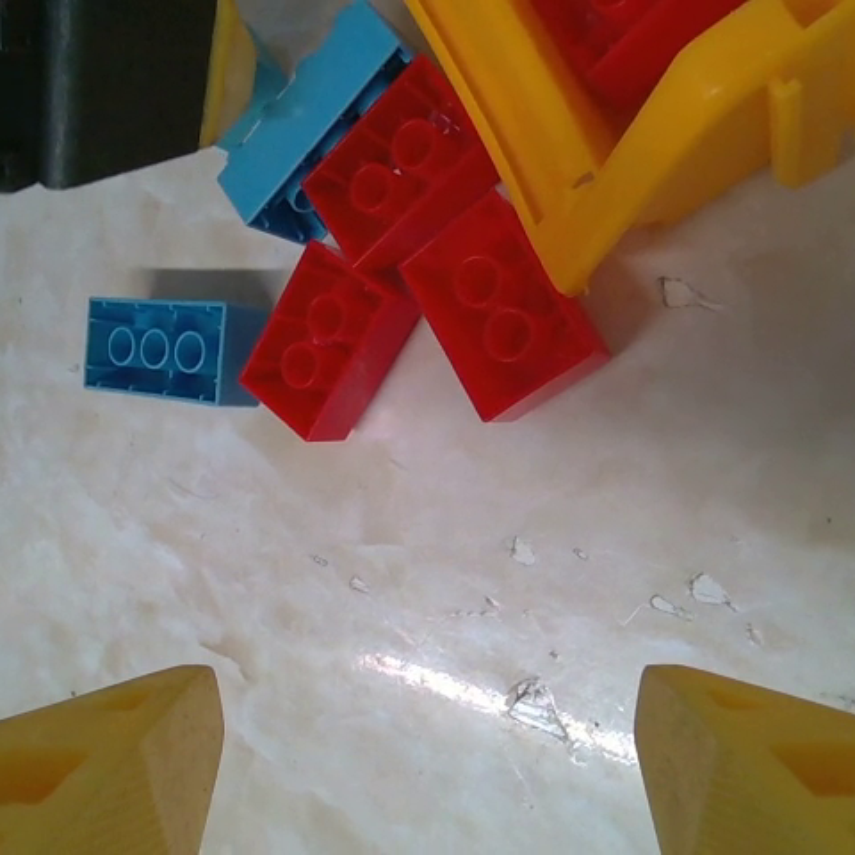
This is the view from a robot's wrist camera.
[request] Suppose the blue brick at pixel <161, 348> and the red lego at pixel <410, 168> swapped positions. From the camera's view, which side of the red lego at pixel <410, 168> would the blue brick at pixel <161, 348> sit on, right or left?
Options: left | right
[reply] right
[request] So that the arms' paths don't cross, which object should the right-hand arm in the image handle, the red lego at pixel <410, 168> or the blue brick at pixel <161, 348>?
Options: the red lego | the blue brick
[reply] the red lego
